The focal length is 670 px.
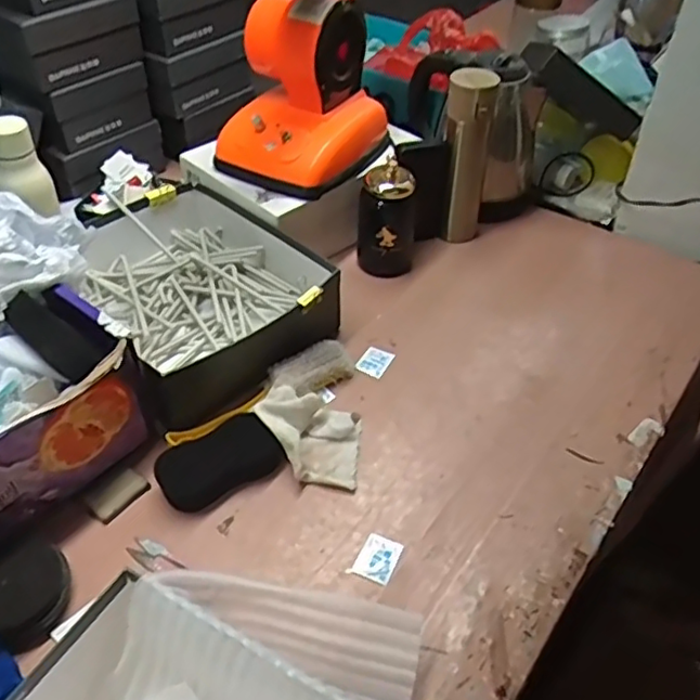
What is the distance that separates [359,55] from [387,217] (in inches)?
8.27

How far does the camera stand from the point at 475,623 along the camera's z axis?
1.922 feet

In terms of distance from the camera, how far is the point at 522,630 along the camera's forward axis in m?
0.584

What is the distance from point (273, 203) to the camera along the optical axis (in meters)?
0.869

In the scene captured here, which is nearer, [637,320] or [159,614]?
[159,614]

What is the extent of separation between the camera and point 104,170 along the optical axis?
100.3 centimetres

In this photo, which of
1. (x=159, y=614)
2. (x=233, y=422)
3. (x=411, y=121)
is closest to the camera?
(x=159, y=614)

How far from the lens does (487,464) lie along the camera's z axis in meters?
0.717

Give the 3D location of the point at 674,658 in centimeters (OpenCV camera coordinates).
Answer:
(56.6, 53.8, 117.6)

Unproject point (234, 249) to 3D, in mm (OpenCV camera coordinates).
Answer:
(-156, -136, 913)

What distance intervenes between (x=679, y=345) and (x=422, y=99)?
528 mm

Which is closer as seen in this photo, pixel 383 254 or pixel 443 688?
pixel 443 688

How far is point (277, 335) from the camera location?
0.757 m

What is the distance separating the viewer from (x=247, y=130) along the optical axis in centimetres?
88.4

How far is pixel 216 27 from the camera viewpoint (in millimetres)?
1051

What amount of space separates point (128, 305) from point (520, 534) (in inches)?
21.70

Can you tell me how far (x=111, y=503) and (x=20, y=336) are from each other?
7.31 inches

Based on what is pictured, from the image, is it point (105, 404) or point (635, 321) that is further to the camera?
point (635, 321)

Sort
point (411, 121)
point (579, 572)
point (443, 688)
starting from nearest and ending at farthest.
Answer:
point (443, 688) < point (579, 572) < point (411, 121)

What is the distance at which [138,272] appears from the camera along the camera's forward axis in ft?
2.899

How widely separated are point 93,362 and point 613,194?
0.758 m

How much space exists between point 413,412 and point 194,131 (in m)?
0.635

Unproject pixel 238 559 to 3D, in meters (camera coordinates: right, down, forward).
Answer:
(-0.106, 0.199, 0.641)
